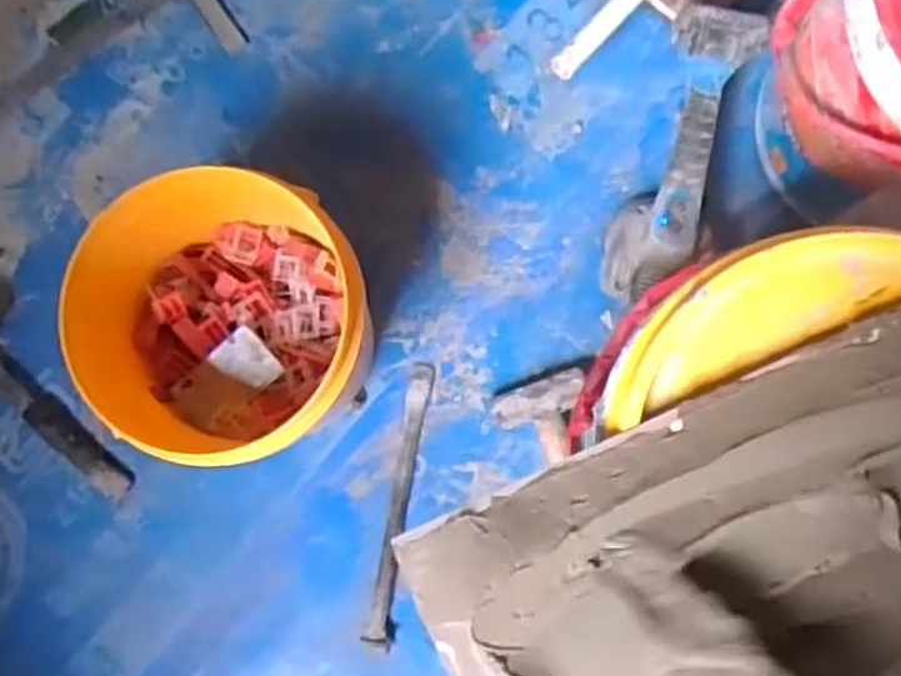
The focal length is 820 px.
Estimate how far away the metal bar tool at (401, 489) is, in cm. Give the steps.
Edges: (427, 363), (376, 646)
True size across the view ~ 30.8 cm
Size in pixels = sqrt((427 - 376)**2 + (646 - 363)**2) = 288 px
Depth = focal length * true size / size in pixels = 820 * 30.8 / 288 = 87.7 cm
